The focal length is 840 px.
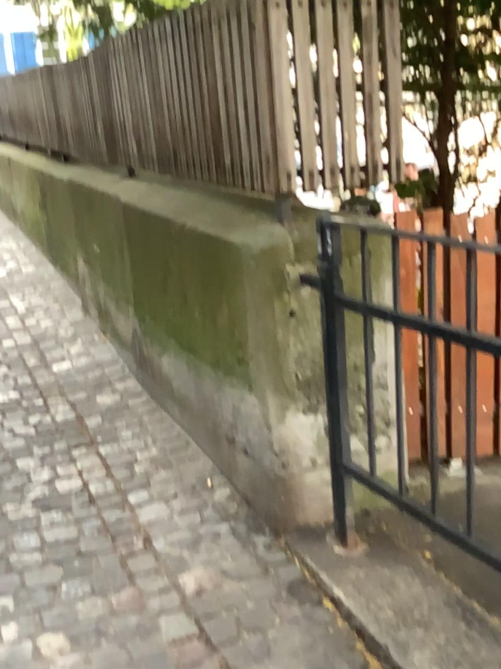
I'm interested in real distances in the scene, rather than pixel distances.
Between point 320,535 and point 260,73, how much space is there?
4.52 ft

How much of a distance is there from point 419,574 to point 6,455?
1.67 meters

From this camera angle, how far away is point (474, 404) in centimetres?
262

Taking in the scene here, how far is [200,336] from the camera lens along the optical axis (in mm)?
2894

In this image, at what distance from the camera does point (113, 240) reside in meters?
3.90

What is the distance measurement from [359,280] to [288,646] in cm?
100

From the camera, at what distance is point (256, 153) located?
250cm

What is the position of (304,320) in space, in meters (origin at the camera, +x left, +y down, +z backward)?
(-0.16, -0.04, -2.51)

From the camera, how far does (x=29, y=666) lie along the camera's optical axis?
2.07m

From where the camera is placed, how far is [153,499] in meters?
2.84

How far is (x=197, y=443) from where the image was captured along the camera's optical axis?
3.18 m

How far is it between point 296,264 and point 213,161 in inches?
25.3

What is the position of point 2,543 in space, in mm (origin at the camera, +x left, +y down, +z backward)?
(775, 651, -2607)

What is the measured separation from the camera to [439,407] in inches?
97.3

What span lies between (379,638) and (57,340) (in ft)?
9.66

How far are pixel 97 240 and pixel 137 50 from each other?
3.69 ft

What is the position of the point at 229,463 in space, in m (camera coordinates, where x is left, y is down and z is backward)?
(0.07, 0.44, -2.89)

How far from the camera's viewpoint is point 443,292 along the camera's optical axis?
2.39m
